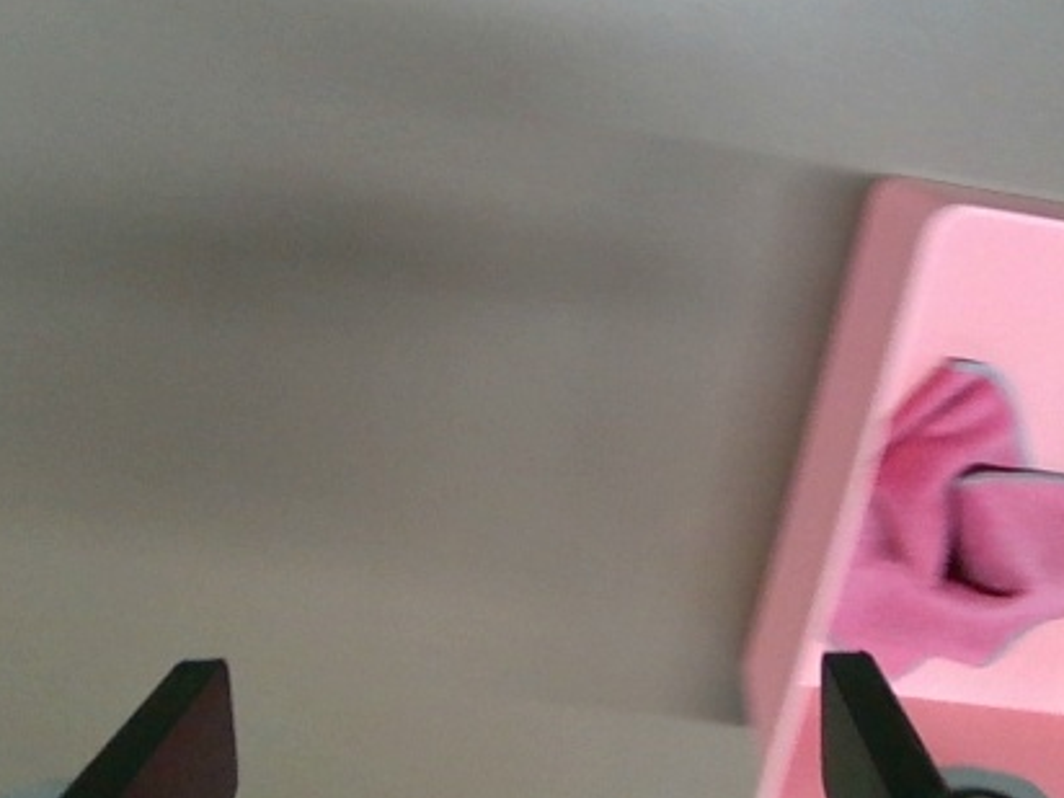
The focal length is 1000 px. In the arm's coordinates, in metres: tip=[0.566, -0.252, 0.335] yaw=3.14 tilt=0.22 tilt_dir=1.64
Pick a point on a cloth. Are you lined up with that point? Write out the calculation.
Cloth: pixel (985, 546)
Spot straight below the gripper: (556, 203)
Offset right in the picture ≈ 0.225 m
Offset up in the picture ≈ -0.190 m
Picture right, in the arm's axes = (cos(yaw), sin(yaw)) = (cos(3.14), sin(3.14)) = (-1.000, 0.002)
Picture up, in the arm's axes = (-sin(yaw), cos(yaw)) = (-0.002, -1.000)
Move = offset right * picture right + offset up * picture up = 0.225 * (-1.000, 0.002) + (-0.190) * (-0.002, -1.000) = (-0.225, 0.190) m
Target = tip + move = (0.566, -0.252) + (-0.225, 0.190) = (0.341, -0.062) m
Distance to move = sqrt((-0.225)^2 + 0.190^2) = 0.294 m
Lined up (within 0.02 m)? 0.294 >= 0.02, so no
